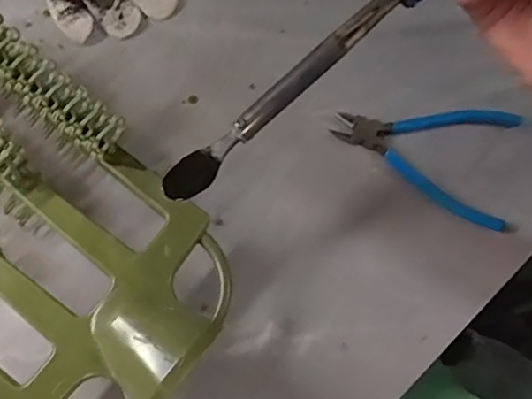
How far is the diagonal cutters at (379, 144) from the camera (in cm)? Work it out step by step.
Edges: (338, 114), (510, 229)
True span ≈ 16.6 cm
Span in the image = √((510 - 338)² + (229 - 114)²) = 207 px
Focal length ≈ 550 px
Distance from the camera = focal length × true span / span in the image = 550 × 16.6 / 207 = 44.1 cm
